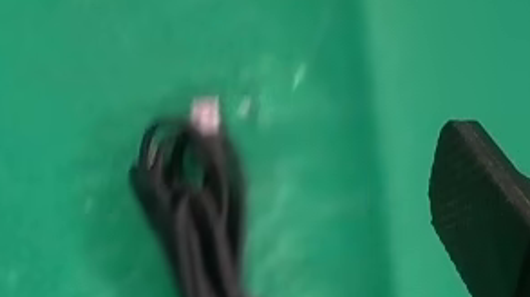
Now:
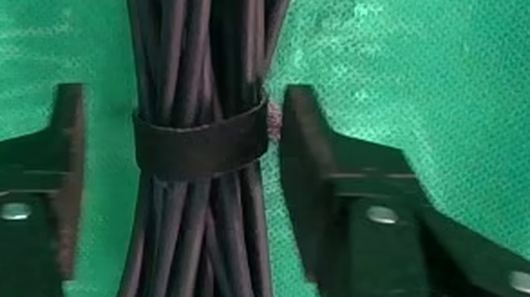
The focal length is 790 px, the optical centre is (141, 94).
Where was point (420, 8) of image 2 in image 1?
[312, 233]
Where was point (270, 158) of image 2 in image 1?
out of view
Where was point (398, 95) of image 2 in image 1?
[315, 278]
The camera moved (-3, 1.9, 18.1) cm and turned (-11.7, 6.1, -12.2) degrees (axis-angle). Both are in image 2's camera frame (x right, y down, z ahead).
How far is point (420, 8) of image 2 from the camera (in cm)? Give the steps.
In image 1: (312, 233)
Lens distortion: small
Without the rotation = (312, 233) rotated by (11.7, -6.1, 12.2) degrees = (209, 93)
Shift in x = 209 - 420 = -211 px
Pixels from centre = 209 - 141 = 68 px
Depth = (focal length * move right - pixels from centre * move ahead) / shift = (790 * (-3) - 68 * 18.1) / (-211) = (-2370 - 1230.8) / (-211) = -3600.8 / (-211) = 17.1 cm
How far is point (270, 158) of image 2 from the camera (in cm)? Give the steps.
In image 1: out of view, so can't triangulate
Depth by eye ≈ 18.5 cm
